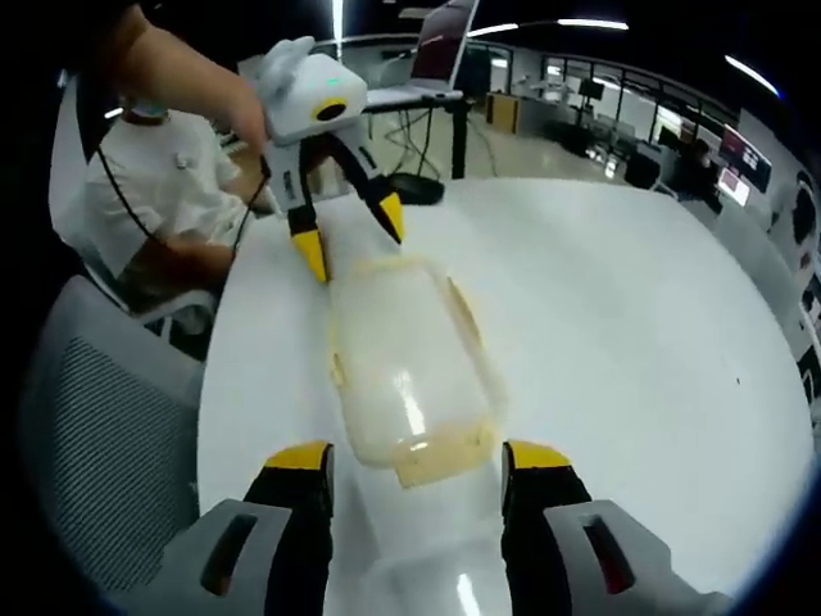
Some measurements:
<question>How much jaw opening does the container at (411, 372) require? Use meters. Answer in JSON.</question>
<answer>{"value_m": 0.119}</answer>
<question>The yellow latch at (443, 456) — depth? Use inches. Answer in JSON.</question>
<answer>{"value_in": 6.3}</answer>
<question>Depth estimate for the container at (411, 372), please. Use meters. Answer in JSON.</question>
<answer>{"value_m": 0.202}</answer>
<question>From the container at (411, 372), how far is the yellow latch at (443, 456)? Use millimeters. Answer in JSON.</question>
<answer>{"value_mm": 67}</answer>
